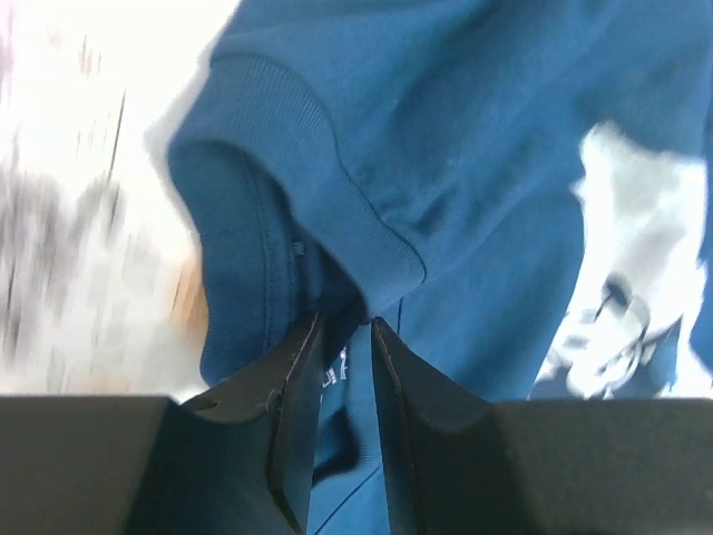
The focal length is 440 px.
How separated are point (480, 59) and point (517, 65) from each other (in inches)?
0.46

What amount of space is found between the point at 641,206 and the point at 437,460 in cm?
18.5

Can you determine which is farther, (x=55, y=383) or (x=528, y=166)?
(x=528, y=166)

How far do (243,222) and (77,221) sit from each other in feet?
0.14

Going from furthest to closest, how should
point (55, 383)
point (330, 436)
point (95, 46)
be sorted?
point (330, 436)
point (55, 383)
point (95, 46)

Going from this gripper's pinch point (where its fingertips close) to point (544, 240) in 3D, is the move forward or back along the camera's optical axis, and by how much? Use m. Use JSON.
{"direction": "forward", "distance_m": 0.026}

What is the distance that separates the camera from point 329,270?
0.443ft

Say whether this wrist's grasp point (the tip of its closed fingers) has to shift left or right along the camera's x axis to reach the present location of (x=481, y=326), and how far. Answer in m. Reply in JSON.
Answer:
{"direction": "right", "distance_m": 0.055}

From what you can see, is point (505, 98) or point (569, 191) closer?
point (505, 98)

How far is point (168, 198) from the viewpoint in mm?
116

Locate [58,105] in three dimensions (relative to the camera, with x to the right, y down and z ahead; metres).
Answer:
(-0.066, -0.038, 0.099)

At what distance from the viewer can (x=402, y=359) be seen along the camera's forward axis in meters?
0.10

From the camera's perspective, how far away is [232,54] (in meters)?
0.11

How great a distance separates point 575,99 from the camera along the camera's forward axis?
0.531 feet

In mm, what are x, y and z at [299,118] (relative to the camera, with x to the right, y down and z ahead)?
(-13, -40, 115)

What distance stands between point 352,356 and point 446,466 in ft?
0.34

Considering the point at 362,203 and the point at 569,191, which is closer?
the point at 362,203

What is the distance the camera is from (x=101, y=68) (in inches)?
3.92

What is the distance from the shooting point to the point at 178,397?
0.14 meters

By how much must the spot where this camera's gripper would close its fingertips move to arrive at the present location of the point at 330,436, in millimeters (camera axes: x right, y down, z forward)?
(-5, 41, 6)

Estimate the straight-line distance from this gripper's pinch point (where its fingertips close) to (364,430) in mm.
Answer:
40

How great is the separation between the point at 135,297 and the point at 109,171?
0.115ft

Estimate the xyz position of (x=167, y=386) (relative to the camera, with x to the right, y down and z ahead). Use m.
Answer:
(-0.056, 0.036, 0.136)

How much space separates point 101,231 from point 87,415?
0.306 ft

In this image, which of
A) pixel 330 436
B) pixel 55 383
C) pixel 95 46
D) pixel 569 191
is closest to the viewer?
pixel 95 46

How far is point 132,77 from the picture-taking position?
0.10 metres

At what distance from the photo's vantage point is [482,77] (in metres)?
0.13
